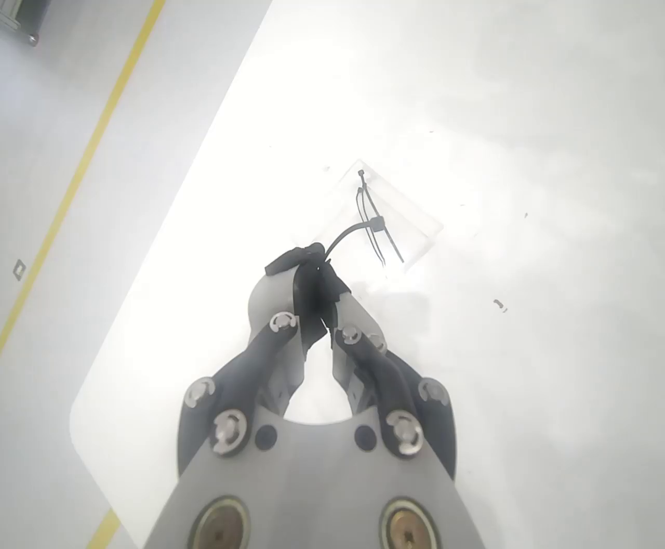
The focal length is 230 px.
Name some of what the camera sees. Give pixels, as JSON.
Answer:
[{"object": "clear plastic sheet", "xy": [409, 218]}, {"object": "black zip tie", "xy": [343, 236]}]

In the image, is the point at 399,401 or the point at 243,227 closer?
the point at 399,401

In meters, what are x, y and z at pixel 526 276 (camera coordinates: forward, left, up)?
(0.190, -0.169, -0.004)

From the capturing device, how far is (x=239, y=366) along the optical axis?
0.256 feet

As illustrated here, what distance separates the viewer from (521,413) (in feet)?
0.600

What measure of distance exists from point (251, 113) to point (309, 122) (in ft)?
0.281

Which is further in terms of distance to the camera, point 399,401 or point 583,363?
point 583,363

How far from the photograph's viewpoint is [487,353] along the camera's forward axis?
193 mm

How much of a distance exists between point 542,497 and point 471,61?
14.52 inches

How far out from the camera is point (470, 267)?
0.203 m

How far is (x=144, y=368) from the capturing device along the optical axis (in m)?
0.323

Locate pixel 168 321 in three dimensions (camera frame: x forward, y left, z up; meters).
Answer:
(0.315, 0.206, -0.066)

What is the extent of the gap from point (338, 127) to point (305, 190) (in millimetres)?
76

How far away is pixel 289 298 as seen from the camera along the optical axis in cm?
10.9

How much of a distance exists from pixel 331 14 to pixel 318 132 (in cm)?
14.0

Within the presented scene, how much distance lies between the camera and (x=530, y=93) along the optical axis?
0.199m

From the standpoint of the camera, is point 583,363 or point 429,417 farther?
point 583,363

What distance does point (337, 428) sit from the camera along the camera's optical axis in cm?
6.1
